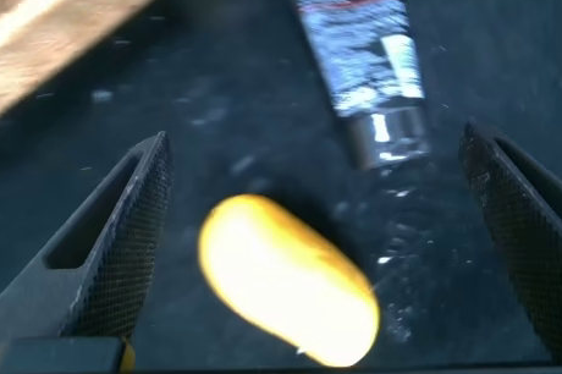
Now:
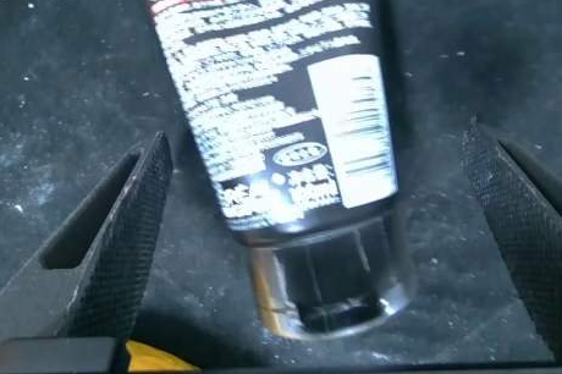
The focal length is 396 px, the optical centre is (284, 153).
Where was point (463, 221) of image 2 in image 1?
[446, 141]
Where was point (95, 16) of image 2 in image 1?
[260, 15]
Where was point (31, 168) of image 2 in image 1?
[209, 97]
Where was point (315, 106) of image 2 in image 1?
[387, 55]
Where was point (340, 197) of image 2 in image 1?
[401, 92]
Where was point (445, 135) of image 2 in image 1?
[435, 91]
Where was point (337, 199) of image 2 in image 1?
[400, 93]
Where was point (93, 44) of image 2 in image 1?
[256, 30]
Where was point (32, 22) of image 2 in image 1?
[225, 16]
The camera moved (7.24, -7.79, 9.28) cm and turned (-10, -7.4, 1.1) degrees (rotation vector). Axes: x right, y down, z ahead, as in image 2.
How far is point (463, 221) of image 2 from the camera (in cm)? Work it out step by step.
Same point in image 1: (446, 141)
Lens distortion: small
Corrected for the turn = (446, 141) rotated by (10, 7.4, -1.1) degrees = (513, 64)
Disparity in y = 64 − 221 = -157 px
Pixels from centre = 64 − 153 = -89 px
Depth = (focal length × move down − pixels from centre × move ahead) ÷ disparity = (396 × (-7.79) − (-89) × 9.28) ÷ (-157) = (-3084.84 − (-825.92)) ÷ (-157) = -2258.92 ÷ (-157) = 14.4 cm
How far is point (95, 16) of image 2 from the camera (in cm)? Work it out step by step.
Same point in image 1: (260, 15)
Lens distortion: small
Corrected for the turn = (260, 15) rotated by (10, 7.4, -1.1) degrees = (308, -68)
Disparity in x = 308 − 95 = 213 px
Pixels from centre = 308 − 284 = 24 px
Depth = (focal length × move right − pixels from centre × move ahead) ÷ disparity = (396 × 7.24 − 24 × 9.28) ÷ 213 = (2867.04 − 222.72) ÷ 213 = 2644.32 ÷ 213 = 12.4 cm
